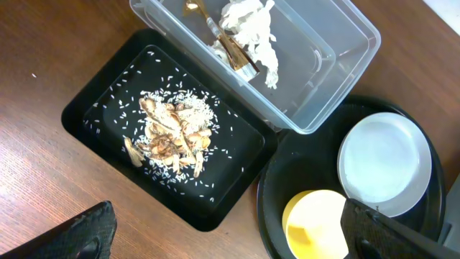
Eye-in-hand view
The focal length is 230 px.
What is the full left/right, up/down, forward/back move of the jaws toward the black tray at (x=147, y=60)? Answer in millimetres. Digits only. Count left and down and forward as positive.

(131, -10, 306)

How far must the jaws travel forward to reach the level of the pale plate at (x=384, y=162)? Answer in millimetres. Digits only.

291

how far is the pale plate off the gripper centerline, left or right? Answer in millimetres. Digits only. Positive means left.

-285

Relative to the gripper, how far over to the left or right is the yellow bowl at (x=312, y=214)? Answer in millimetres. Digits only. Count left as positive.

-141

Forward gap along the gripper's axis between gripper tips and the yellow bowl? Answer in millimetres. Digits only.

228

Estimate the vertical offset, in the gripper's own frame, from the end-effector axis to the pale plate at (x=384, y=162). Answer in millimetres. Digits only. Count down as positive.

172

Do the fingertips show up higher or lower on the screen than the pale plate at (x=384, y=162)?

lower

